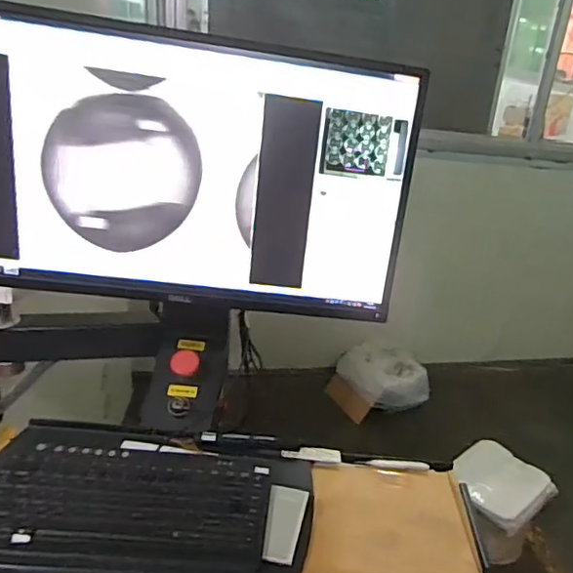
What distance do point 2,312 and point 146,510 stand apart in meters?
0.42

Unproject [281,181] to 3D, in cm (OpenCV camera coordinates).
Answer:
(-0.2, -12.9, 70.6)

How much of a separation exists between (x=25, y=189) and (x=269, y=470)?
1.471 ft

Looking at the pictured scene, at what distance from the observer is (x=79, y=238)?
2.429ft

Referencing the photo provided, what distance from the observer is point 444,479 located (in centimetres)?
74.6

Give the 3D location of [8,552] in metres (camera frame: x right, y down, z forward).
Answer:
(-0.273, 0.265, 0.595)

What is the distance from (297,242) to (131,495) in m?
0.35

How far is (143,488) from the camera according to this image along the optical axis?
0.67 m

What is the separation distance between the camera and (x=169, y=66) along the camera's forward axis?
0.67 metres

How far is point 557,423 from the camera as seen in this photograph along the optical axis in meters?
2.45

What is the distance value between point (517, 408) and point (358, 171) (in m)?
2.23

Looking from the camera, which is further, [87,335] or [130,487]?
[87,335]

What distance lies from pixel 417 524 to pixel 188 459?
295 mm

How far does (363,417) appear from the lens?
7.284 ft

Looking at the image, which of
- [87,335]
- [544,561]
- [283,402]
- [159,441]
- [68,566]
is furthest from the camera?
[283,402]

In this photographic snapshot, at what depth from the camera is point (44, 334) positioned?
93.9cm

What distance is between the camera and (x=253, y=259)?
0.74 metres

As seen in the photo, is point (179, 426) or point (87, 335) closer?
point (179, 426)

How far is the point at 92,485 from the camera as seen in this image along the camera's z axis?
67.1cm

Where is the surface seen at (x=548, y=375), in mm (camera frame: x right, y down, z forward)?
(1210, 410, 2477)

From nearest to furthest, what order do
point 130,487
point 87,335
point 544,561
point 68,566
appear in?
point 68,566
point 130,487
point 87,335
point 544,561

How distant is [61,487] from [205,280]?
291mm

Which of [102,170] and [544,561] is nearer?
[102,170]
